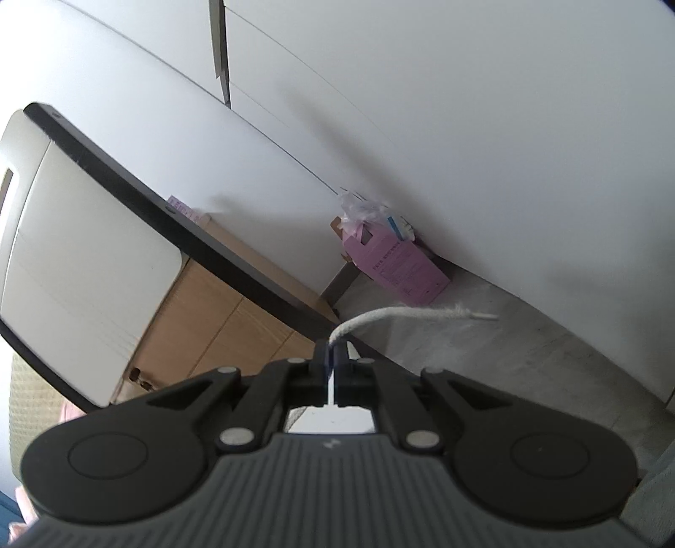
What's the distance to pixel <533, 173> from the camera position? 20.1 centimetres.
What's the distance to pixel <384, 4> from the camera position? 14.3 centimetres.
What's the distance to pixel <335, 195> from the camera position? 112.0 centimetres.
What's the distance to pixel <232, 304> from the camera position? 66.2 centimetres.
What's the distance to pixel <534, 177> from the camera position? 20.4 centimetres.
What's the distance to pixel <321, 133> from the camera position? 52.6 centimetres.
